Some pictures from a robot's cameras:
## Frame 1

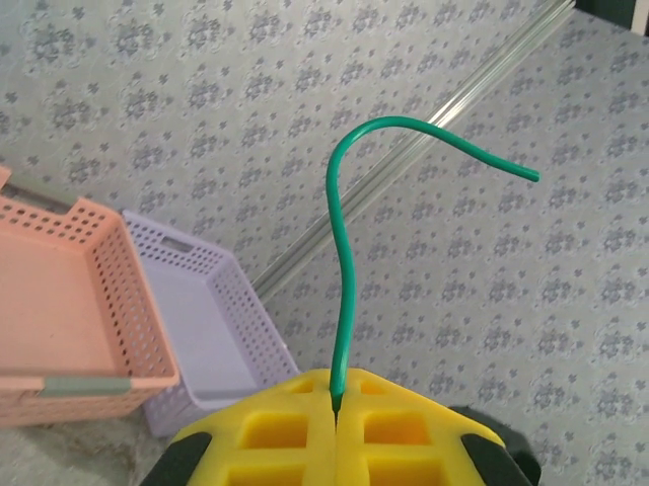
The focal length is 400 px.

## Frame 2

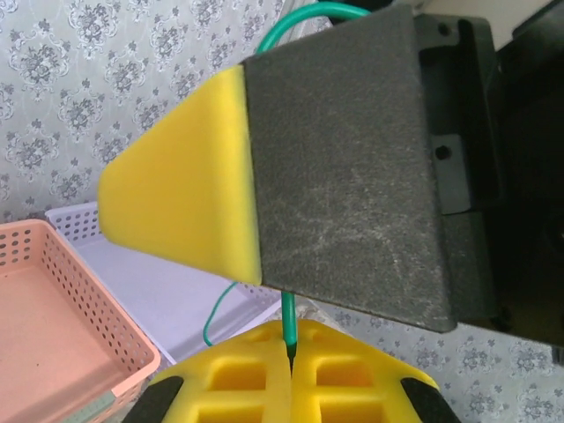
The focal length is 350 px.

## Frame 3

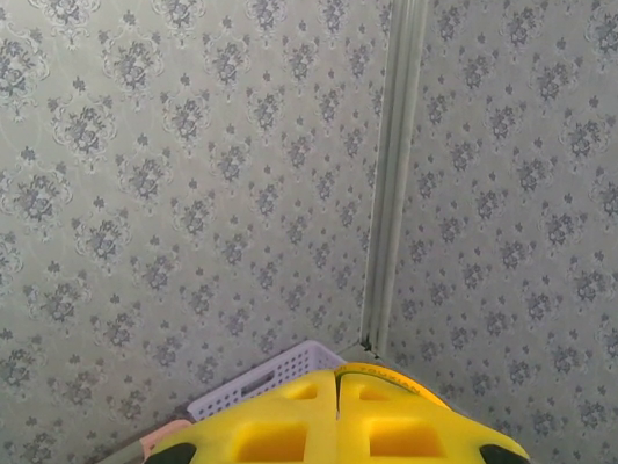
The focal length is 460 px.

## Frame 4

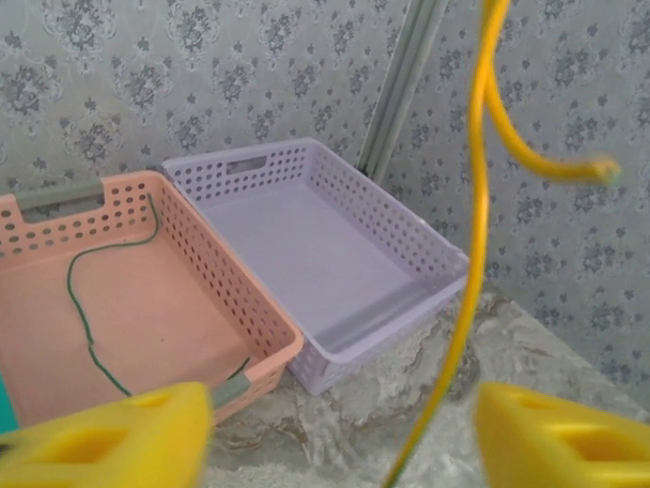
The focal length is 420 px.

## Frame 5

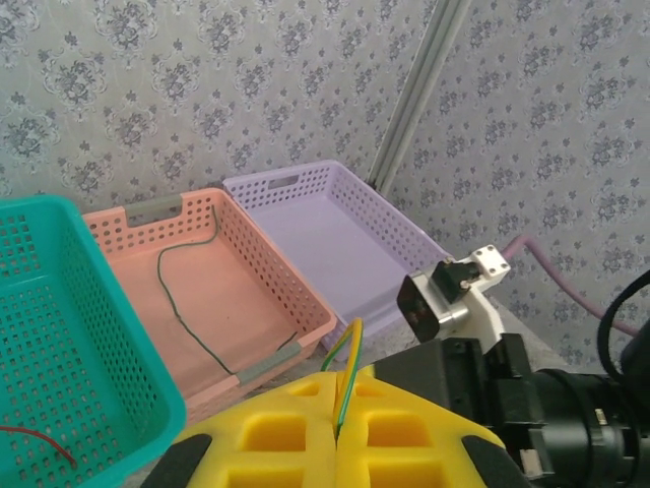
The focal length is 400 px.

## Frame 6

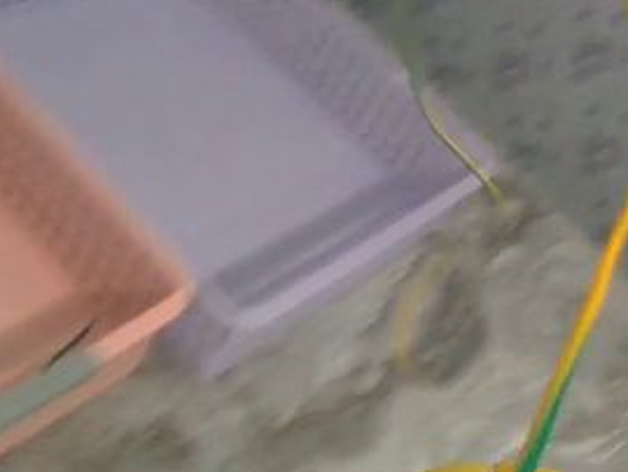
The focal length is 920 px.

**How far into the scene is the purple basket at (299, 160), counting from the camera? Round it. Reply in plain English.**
In this image, the depth of the purple basket at (299, 160) is roughly 0.71 m.

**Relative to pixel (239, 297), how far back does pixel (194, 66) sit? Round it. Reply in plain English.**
The depth of pixel (194, 66) exceeds that of pixel (239, 297) by 0.12 m.

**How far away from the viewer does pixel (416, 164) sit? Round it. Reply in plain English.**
The range from the camera to pixel (416, 164) is 0.70 m.

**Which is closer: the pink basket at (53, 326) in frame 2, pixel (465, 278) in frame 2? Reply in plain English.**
Between the pink basket at (53, 326) in frame 2 and pixel (465, 278) in frame 2, the one more in the foreground is pixel (465, 278) in frame 2.

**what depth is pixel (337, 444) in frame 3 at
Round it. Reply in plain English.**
As far as I can tell, pixel (337, 444) in frame 3 is 0.06 m from the camera.

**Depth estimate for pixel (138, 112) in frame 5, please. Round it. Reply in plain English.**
Pixel (138, 112) in frame 5 has a depth from the camera of 0.52 m.

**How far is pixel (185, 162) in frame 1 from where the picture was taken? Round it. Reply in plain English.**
Pixel (185, 162) in frame 1 has a depth from the camera of 0.64 m.

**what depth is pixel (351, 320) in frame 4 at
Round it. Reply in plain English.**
Along the camera's viewing axis, pixel (351, 320) in frame 4 is 0.50 m out.

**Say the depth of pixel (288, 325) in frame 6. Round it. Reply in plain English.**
The camera's distance to pixel (288, 325) in frame 6 comes out to 0.61 m.

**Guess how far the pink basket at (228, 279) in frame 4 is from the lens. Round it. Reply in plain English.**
The depth of the pink basket at (228, 279) in frame 4 is 0.44 m.

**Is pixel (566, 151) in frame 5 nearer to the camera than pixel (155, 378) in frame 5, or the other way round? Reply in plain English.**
Looking at pixel (155, 378) in frame 5 and pixel (566, 151) in frame 5, the camera sits closer to pixel (155, 378) in frame 5.

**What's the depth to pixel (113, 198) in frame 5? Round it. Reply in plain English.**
Measured from the camera, pixel (113, 198) in frame 5 is 0.57 m away.

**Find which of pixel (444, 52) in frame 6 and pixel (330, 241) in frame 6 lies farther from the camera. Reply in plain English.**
Of pixel (444, 52) in frame 6 and pixel (330, 241) in frame 6, the one with the larger depth is pixel (444, 52) in frame 6.

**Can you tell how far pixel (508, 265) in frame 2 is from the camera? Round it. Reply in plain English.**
Pixel (508, 265) in frame 2 appears at a camera distance of 0.07 m.

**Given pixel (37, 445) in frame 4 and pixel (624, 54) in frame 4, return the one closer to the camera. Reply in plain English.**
Between pixel (37, 445) in frame 4 and pixel (624, 54) in frame 4, the one that comes first in depth is pixel (37, 445) in frame 4.

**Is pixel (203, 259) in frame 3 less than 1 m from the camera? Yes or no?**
yes

